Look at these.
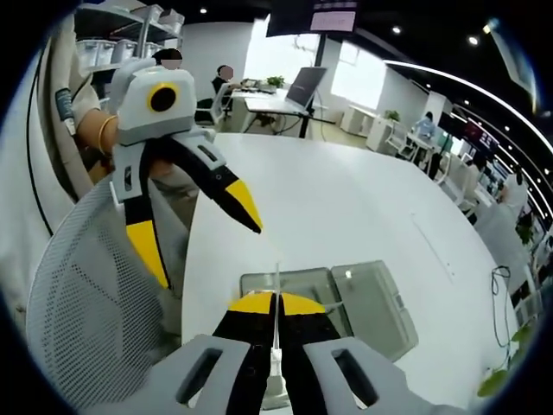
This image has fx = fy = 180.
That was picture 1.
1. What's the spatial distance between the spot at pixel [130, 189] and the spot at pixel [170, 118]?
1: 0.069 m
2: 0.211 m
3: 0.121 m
1
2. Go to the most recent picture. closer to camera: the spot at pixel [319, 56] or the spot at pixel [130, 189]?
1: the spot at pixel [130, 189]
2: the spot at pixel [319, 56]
1
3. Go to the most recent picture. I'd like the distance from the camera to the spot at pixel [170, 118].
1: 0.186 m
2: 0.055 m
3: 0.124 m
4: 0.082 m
3
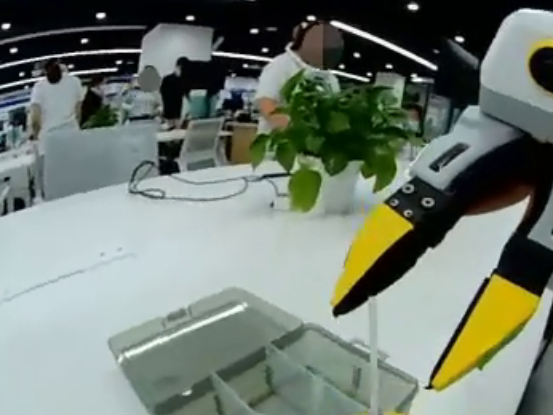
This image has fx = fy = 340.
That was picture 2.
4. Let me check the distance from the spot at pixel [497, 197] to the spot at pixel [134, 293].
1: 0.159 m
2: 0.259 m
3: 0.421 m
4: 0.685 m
3
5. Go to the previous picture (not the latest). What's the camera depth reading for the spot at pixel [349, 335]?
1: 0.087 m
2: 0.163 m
2
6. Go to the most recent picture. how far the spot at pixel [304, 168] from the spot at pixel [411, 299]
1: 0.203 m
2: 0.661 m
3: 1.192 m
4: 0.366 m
4
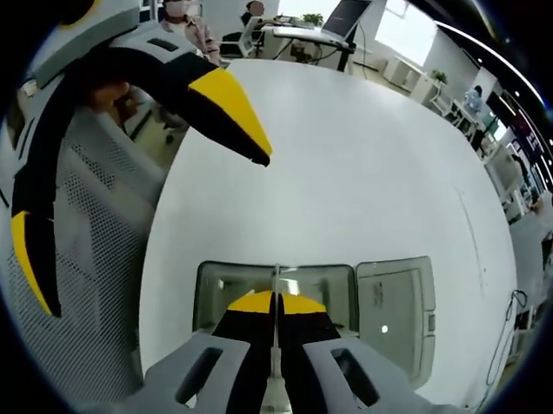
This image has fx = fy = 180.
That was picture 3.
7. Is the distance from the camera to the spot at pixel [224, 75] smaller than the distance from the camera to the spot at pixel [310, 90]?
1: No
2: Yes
2
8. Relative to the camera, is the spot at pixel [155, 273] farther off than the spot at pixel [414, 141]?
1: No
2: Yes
1
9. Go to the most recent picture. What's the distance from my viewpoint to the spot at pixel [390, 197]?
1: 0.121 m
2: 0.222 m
2
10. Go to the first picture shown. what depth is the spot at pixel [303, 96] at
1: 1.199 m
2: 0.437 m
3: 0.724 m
3
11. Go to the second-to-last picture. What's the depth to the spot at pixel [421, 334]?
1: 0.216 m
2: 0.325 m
2
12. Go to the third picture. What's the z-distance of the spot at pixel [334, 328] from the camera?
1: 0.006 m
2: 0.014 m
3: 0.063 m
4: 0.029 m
3
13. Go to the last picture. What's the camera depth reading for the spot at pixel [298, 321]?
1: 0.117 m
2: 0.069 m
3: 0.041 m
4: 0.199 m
2
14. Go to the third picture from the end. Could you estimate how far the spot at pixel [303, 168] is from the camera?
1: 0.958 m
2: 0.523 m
2
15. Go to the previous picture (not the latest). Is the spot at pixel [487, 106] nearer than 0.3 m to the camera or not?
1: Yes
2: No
1
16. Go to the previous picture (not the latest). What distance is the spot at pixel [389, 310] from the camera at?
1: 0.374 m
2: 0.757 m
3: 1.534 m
1
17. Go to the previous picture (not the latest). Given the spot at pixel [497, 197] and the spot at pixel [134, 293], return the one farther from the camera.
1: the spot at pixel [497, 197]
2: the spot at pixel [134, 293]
2
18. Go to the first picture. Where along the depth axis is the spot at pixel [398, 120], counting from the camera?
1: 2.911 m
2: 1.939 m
1
